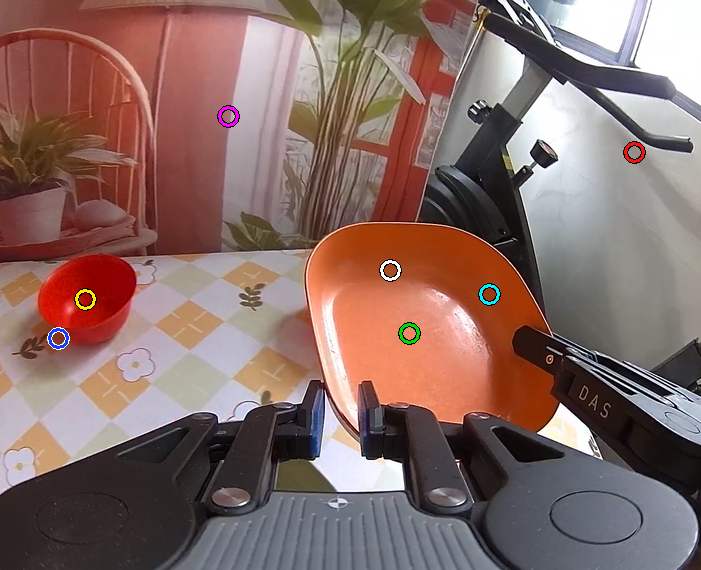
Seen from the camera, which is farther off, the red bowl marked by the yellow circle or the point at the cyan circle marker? The red bowl marked by the yellow circle
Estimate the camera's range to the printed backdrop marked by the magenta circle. 48.1 centimeters
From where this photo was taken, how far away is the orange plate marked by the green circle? 20.7 centimeters
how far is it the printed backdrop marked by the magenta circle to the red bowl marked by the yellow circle 32.4 centimeters
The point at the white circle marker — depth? 23.0 centimeters
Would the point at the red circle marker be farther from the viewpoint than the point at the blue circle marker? Yes
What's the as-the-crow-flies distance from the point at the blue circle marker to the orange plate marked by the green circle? 37.0 centimeters
